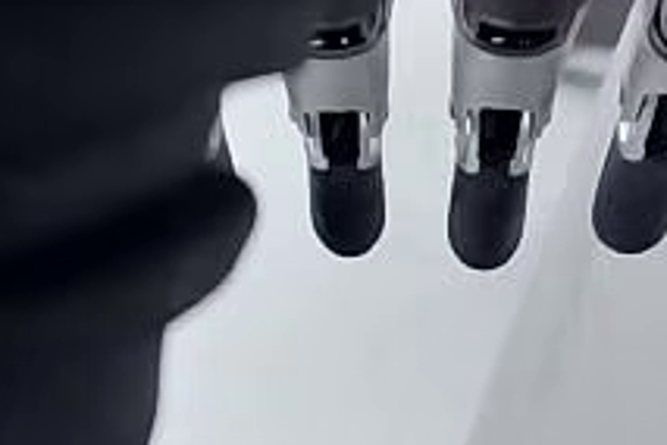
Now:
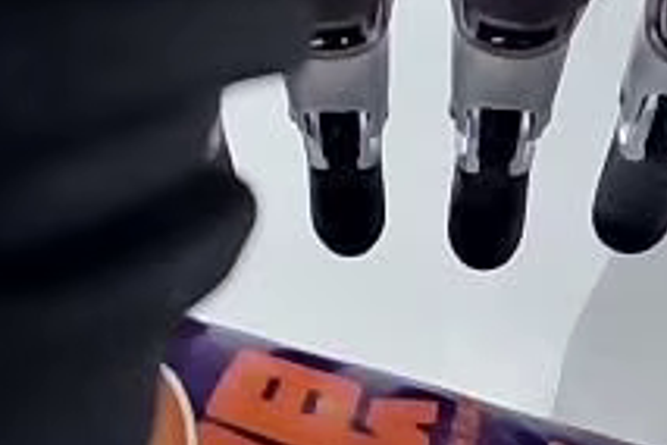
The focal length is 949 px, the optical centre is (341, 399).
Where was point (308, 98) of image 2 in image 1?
on the gripper
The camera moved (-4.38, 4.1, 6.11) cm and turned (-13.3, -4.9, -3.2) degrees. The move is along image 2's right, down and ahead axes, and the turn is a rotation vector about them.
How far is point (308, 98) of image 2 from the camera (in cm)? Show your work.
In image 1: it moves with the camera, so can't triangulate
Depth ≈ 15.6 cm
